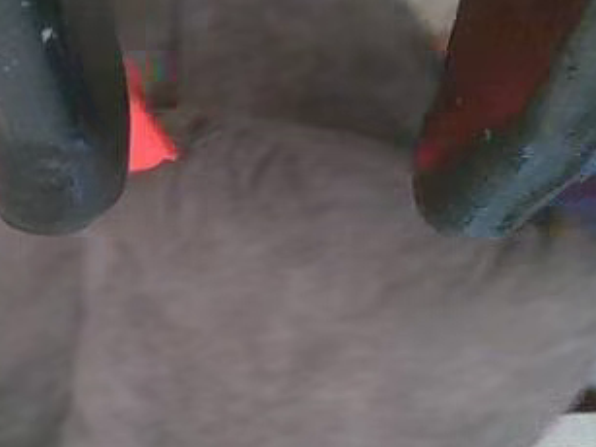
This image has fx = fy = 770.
<question>Which one's nearer, the spot at pixel x=208, y=0 or the spot at pixel x=569, y=271?</question>
<answer>spot at pixel x=569, y=271</answer>
<question>Can you tell me whether the spot at pixel x=187, y=263 or the spot at pixel x=37, y=276 is closer to the camera?</question>
<answer>spot at pixel x=187, y=263</answer>
<question>Depth of the spot at pixel x=422, y=378 from the viewer, in centimetres?</question>
<answer>36.1</answer>
